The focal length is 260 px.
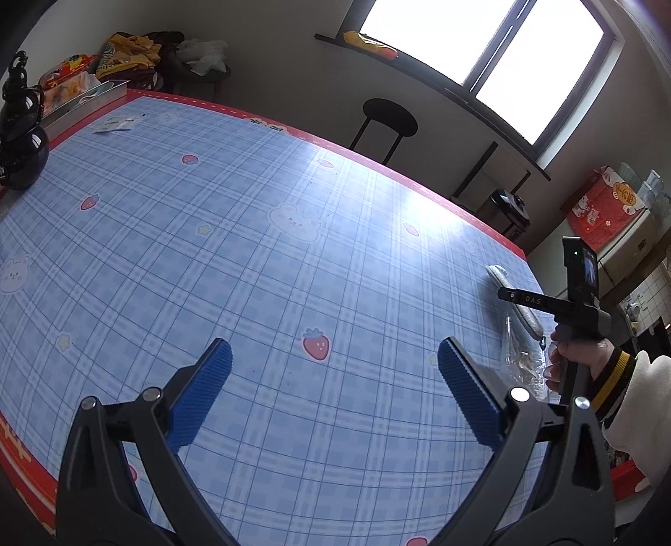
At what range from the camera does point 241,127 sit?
0.408 meters

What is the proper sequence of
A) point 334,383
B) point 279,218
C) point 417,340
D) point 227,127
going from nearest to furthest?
point 334,383, point 417,340, point 279,218, point 227,127

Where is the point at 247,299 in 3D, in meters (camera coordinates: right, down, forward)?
(-0.081, 0.028, 0.225)

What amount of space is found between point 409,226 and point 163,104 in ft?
1.881

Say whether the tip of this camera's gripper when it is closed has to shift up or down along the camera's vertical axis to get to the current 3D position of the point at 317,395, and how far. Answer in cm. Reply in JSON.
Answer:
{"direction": "down", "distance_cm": 7.0}

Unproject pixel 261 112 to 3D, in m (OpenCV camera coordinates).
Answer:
(-0.364, -0.763, 1.058)

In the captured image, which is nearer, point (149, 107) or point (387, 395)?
point (387, 395)

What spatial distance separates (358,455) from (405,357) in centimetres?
11.3

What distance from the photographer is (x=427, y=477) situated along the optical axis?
0.570 feet

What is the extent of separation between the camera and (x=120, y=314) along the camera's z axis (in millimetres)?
163

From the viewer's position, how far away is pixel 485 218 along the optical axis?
45.72 inches

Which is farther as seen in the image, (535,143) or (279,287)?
(535,143)

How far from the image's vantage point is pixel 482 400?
0.217ft

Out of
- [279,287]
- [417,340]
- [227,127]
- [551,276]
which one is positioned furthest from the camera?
[551,276]

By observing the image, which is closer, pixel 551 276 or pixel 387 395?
pixel 387 395

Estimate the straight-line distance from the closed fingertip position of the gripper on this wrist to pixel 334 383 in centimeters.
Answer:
10.1

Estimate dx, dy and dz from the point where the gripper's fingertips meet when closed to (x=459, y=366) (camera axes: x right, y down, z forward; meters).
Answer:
(0.047, 0.002, -0.045)

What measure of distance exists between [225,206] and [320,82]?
102.3 cm

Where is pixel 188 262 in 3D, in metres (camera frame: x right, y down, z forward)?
(-0.142, -0.006, 0.221)

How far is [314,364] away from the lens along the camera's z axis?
0.213 m

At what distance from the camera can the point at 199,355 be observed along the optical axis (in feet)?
0.586

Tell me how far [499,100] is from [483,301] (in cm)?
140.1

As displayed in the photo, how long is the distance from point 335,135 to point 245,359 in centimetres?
122.3

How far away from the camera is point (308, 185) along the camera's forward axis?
0.364 m

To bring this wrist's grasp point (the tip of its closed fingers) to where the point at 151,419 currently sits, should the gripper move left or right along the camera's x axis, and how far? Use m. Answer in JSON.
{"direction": "left", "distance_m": 0.052}

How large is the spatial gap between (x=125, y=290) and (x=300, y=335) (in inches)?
6.72

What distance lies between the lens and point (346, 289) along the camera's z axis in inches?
10.85
